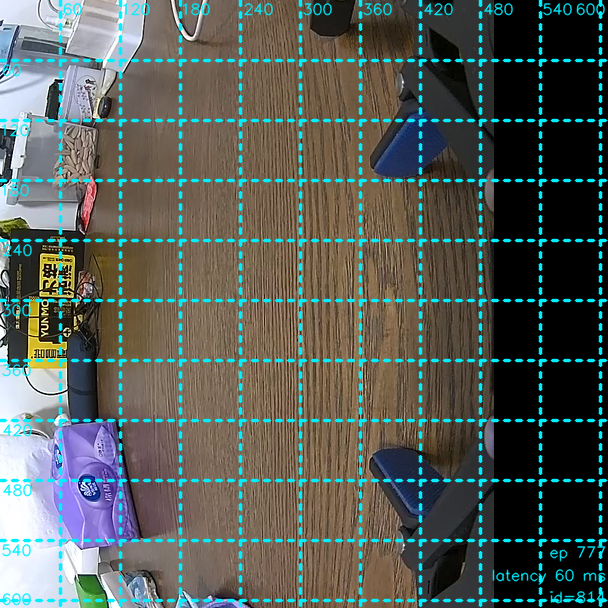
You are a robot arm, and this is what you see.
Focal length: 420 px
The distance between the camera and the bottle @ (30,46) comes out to 20.5 inches.
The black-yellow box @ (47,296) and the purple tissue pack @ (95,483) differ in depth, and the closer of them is the purple tissue pack.
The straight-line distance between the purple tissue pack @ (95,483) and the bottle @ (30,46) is 25.4 inches.
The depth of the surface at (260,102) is 8.8 inches.
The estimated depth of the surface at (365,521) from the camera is 6.0 inches.
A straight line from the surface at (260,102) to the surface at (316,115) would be 2.1 inches long.
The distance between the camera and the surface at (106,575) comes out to 18.0 inches.
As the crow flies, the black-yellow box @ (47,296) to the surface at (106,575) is 15.1 inches.
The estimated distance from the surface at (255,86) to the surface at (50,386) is 20.7 inches.
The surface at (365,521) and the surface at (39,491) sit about 14.1 inches from each other.
